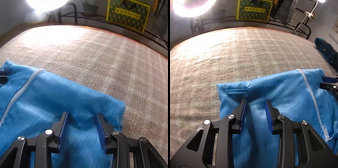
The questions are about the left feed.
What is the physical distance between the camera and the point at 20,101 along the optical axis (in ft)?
0.47

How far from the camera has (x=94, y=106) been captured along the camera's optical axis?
0.427 ft

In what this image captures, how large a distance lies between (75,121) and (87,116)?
19 millimetres

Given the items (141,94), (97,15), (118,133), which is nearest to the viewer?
(118,133)

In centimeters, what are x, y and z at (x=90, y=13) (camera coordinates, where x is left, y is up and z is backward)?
(-7.5, 72.2, -76.2)

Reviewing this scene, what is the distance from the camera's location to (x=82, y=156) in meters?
0.10

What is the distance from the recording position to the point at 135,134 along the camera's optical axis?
0.13 metres

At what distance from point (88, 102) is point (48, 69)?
0.420 feet

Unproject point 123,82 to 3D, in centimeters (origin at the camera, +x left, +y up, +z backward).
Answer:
(-8.1, 0.3, -18.1)

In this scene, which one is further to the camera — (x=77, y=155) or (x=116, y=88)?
(x=116, y=88)

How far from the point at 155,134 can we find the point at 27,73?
284mm

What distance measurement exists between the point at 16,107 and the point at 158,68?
377 mm

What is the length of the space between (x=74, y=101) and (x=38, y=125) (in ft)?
0.22

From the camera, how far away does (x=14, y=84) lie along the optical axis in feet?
0.53

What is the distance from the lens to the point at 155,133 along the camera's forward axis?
0.12m

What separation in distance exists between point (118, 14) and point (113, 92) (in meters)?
0.78

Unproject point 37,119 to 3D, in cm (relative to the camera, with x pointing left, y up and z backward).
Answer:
(7.1, -5.3, -12.3)

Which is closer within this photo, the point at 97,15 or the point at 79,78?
the point at 79,78

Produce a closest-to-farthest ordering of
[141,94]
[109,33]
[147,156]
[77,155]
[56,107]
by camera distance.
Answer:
1. [147,156]
2. [77,155]
3. [56,107]
4. [141,94]
5. [109,33]

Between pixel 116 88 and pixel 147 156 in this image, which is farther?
pixel 116 88

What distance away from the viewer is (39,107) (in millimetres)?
135

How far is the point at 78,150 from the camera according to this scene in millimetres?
100

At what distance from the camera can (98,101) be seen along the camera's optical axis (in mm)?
133
